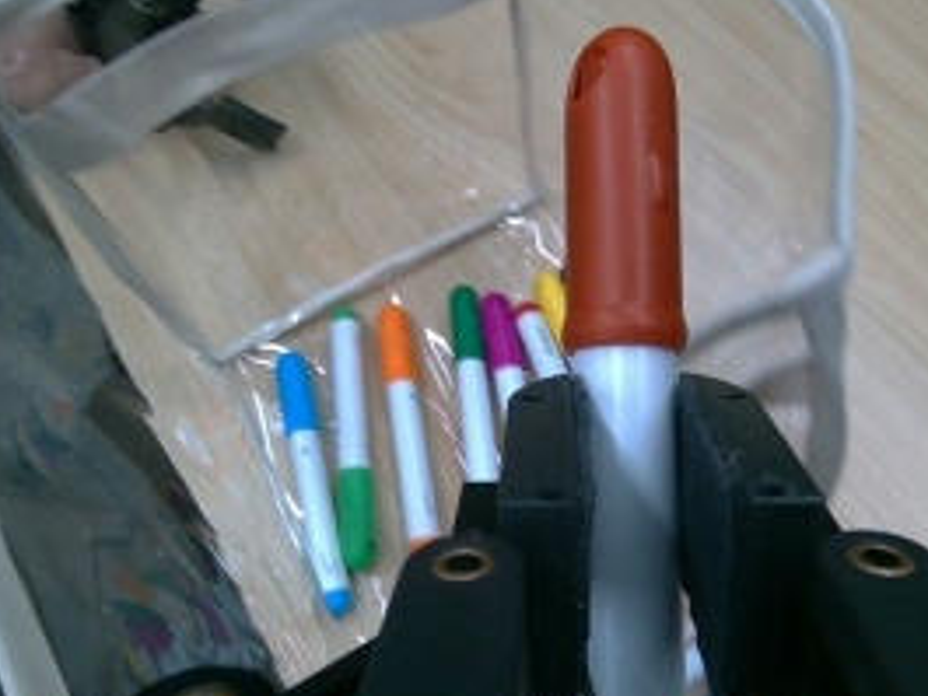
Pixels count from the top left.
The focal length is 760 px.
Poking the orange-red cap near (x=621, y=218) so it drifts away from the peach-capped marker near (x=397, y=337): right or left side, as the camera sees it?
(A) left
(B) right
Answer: A
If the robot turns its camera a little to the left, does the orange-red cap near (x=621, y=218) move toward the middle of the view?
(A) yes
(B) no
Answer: B
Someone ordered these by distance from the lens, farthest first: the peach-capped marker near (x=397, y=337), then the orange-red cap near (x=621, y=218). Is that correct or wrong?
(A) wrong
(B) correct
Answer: B
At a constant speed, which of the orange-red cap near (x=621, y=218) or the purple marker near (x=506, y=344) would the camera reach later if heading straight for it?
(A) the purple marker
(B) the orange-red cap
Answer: A
